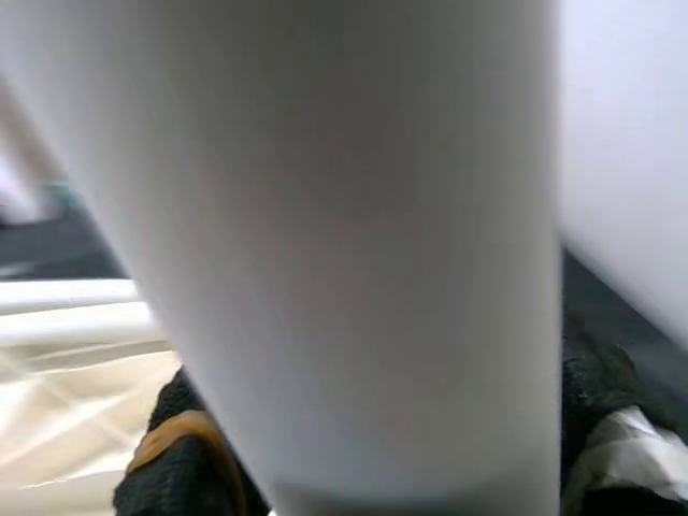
Prompt: camera to the point at (72, 418) longer than camera to the point at (476, 286)? Return a boolean.
Response: true

Prompt: What is the direct line distance between the point at (542, 122) and the point at (354, 143)? Measure in mm. Number only.
Response: 23

Prompt: How far away does the point at (354, 143) sit from the point where this was shot? Measure in mm. Number only.
Response: 42

